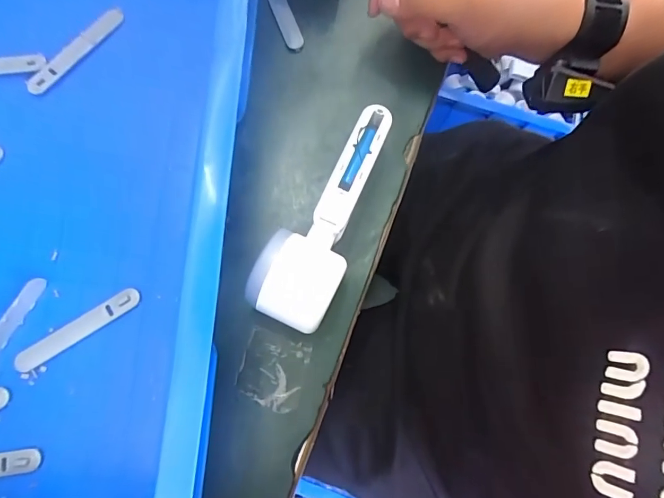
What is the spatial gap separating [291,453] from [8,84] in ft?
1.170

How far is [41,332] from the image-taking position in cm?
29.5

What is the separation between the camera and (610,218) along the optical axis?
25.6 cm

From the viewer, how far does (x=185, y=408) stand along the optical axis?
29.1 cm

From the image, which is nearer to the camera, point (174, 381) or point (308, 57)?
point (174, 381)

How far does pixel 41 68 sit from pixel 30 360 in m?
0.225

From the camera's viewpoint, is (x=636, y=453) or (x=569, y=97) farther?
(x=569, y=97)

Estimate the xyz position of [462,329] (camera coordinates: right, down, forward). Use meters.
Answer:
(0.100, 0.062, 0.318)

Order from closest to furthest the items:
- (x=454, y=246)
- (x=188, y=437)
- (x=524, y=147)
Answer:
(x=188, y=437) < (x=454, y=246) < (x=524, y=147)

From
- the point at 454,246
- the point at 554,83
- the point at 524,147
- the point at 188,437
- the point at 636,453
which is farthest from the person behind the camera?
the point at 524,147

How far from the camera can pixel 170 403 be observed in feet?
0.960

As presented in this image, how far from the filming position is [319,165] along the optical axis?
0.337 meters

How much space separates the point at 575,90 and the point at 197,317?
345mm

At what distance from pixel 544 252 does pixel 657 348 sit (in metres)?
0.109

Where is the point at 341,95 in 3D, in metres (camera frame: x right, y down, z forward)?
(0.008, -0.129, 0.348)

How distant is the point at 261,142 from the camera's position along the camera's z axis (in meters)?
0.337

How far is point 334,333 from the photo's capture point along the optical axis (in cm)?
31.3

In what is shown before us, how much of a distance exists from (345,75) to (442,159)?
0.681ft

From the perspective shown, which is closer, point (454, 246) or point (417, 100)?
point (417, 100)

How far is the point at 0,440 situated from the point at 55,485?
0.160ft

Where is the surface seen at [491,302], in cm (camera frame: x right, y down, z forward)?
(11.7, 3.9, 30.5)

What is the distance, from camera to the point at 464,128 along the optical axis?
1.808 feet

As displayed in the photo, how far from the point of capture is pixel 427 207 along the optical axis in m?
0.480
